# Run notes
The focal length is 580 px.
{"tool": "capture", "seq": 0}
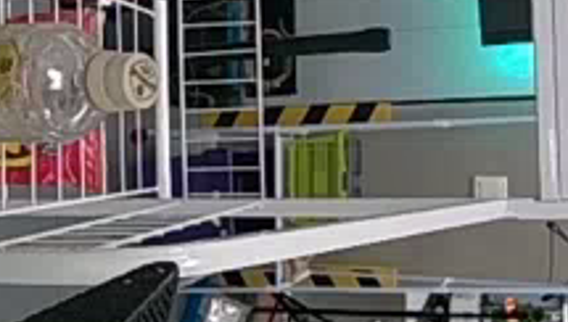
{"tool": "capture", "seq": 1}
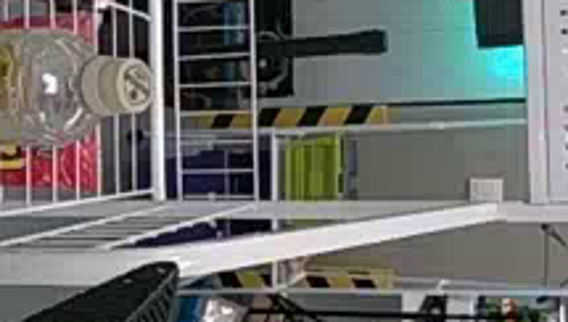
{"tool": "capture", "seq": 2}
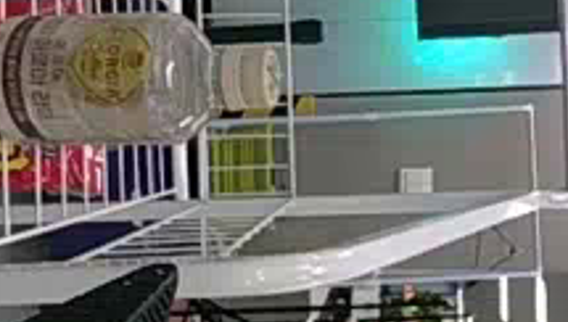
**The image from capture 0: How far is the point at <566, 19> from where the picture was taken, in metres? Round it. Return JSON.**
{"result_m": 0.4}

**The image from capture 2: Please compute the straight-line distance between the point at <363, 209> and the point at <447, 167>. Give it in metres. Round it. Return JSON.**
{"result_m": 1.7}

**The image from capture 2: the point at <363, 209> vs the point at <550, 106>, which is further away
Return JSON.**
{"result": "point at <550, 106>"}

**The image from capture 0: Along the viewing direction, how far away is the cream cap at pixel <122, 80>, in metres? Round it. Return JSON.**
{"result_m": 0.3}

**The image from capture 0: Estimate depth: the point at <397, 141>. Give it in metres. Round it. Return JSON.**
{"result_m": 2.1}

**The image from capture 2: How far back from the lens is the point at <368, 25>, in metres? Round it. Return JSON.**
{"result_m": 2.1}

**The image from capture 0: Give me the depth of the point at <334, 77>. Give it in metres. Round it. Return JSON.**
{"result_m": 2.2}

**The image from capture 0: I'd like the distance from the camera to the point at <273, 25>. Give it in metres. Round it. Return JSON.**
{"result_m": 2.3}

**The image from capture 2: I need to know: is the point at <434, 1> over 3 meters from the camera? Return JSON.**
{"result": false}

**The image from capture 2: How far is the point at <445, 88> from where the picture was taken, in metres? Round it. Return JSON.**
{"result_m": 2.1}

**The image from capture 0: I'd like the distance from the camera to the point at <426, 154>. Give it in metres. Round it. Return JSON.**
{"result_m": 2.1}

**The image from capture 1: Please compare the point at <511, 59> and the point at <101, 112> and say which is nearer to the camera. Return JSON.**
{"result": "point at <101, 112>"}

